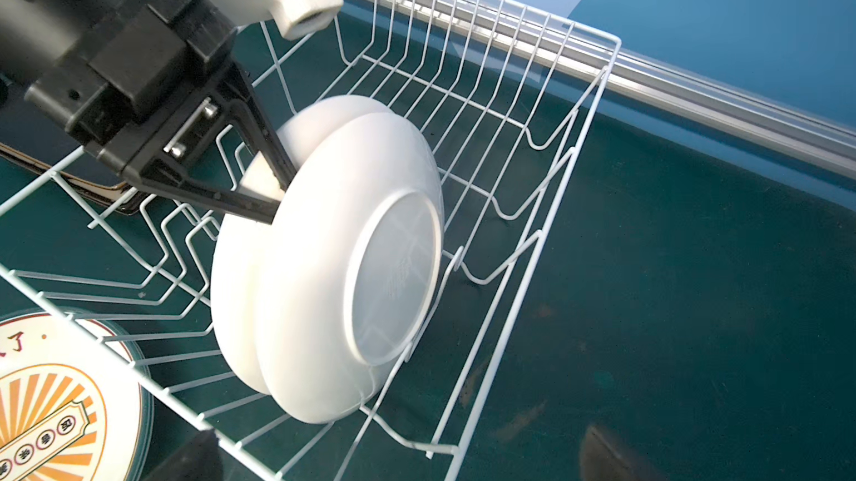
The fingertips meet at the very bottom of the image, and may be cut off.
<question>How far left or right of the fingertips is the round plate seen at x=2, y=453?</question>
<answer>My estimate is 29.0 cm to the left.</answer>
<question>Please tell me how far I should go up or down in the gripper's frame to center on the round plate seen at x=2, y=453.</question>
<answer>Move the gripper 16.9 cm down.</answer>
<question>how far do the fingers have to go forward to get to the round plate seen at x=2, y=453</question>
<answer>11.7 cm.</answer>
